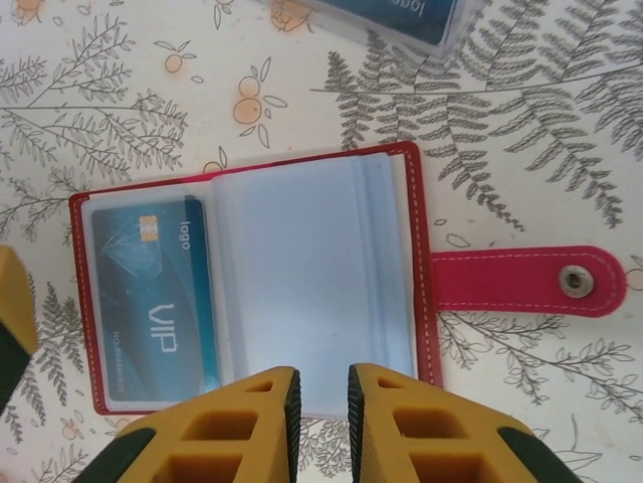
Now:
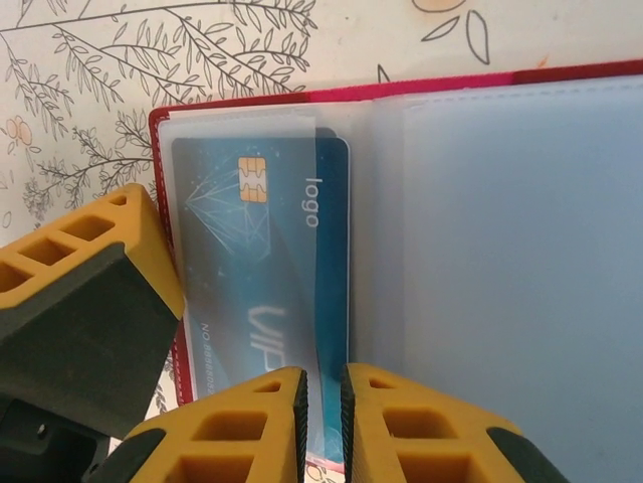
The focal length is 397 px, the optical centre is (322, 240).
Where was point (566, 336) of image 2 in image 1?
[309, 275]
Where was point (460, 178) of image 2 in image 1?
[258, 201]
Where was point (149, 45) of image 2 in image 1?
[81, 127]
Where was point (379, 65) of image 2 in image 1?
[220, 147]
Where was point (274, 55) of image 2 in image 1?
[164, 138]
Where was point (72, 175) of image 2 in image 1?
[3, 212]
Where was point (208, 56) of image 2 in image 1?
[122, 136]
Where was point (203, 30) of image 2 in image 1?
[120, 122]
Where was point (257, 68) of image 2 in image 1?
[153, 145]
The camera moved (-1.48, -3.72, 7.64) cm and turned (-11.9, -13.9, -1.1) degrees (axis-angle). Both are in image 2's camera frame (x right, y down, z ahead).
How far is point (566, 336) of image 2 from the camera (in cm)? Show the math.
In image 1: (309, 275)
Lens distortion: small
Without the rotation = (309, 275) rotated by (11.9, 13.9, 1.1) degrees = (407, 192)
Shift in x = 407 - 566 = -159 px
Pixels from centre = 407 - 322 = 85 px
Depth = (focal length * move right - pixels from centre * move ahead) / shift = (397 * (-1.48) - 85 * 7.64) / (-159) = (-587.56 - 649.4) / (-159) = -1236.96 / (-159) = 7.8 cm
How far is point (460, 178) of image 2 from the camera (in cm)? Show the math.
In image 1: (258, 201)
Lens distortion: small
Without the rotation = (258, 201) rotated by (11.9, 13.9, 1.1) degrees = (356, 115)
Shift in x = 356 - 460 = -104 px
Pixels from centre = 356 - 322 = 34 px
Depth = (focal length * move right - pixels from centre * move ahead) / shift = (397 * (-1.48) - 34 * 7.64) / (-104) = (-587.56 - 259.76) / (-104) = -847.32 / (-104) = 8.1 cm
